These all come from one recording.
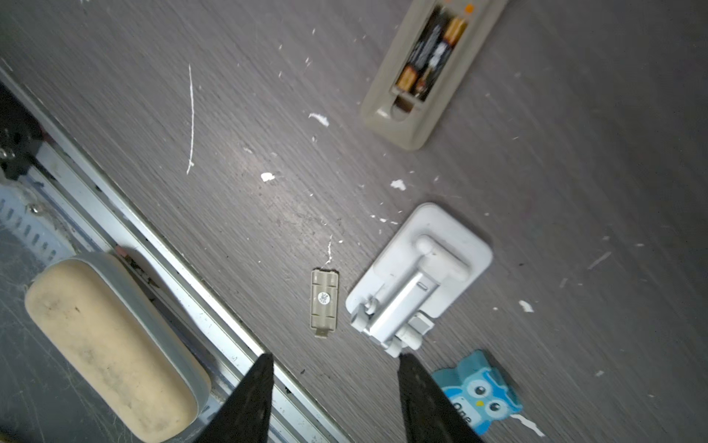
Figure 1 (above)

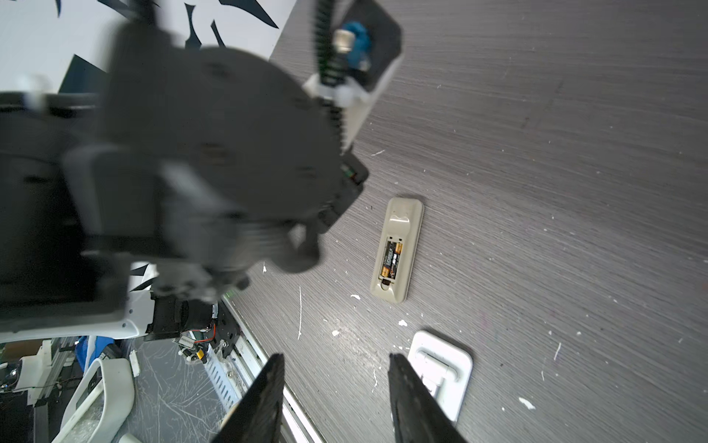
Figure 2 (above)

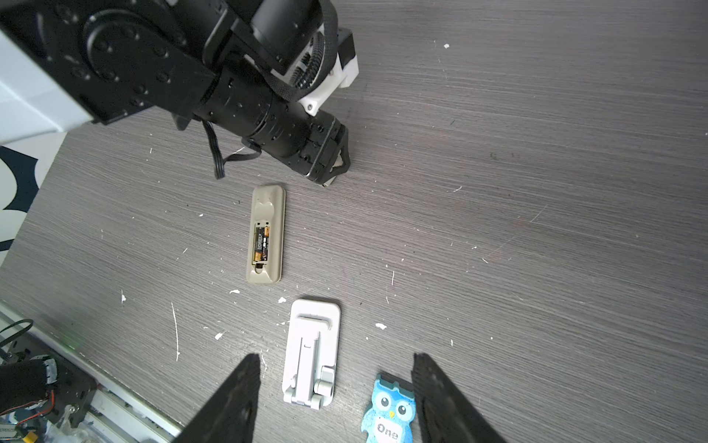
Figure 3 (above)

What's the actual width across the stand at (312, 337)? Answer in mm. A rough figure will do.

Approx. 67 millimeters.

